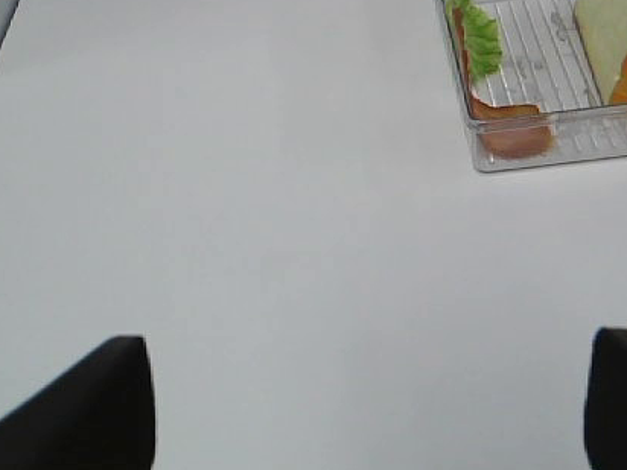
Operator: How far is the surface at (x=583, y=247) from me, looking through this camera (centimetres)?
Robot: 41.9 cm
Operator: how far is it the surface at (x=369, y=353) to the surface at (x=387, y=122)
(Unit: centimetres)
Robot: 17.3 cm
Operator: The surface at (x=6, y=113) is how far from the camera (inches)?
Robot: 21.8 in
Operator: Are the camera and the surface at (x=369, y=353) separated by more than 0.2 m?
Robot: yes
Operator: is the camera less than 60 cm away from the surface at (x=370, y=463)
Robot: yes
